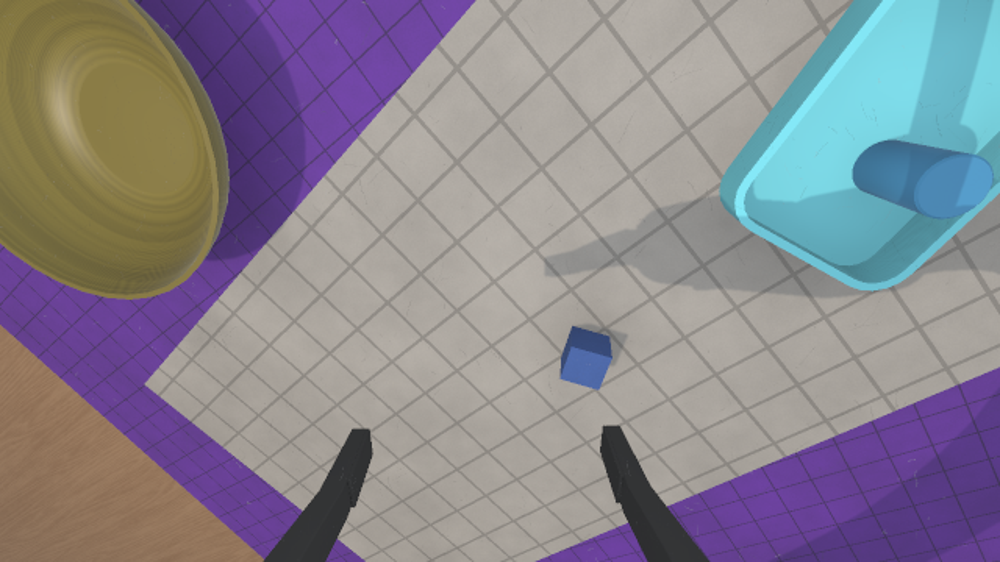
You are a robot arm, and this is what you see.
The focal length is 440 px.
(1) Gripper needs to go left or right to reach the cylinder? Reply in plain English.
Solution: To bring the tool in line with the cylinder, nudge it right.
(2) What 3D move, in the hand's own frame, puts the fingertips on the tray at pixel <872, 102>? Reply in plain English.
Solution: The three-part move needed to put the fingertips on the tray is 16.7 centimetres to the right, 10.7 centimetres up and 8.3 centimetres forward.
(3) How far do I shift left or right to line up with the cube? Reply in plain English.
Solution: Seen from the wrist camera, the cube is offset from the fingertips by 5.4 centimetres to the right.
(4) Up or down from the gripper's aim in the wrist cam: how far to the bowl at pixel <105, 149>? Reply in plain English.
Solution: Viewed through the wrist-mounted camera, the bowl is displaced vertically from the gripper's boresight by 8.2 centimetres up.
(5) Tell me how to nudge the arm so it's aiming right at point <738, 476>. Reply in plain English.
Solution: Pointing the fingers straight at point <738, 476> calls for a shift of 16.3 centimetres to the right and 12.1 centimetres down.
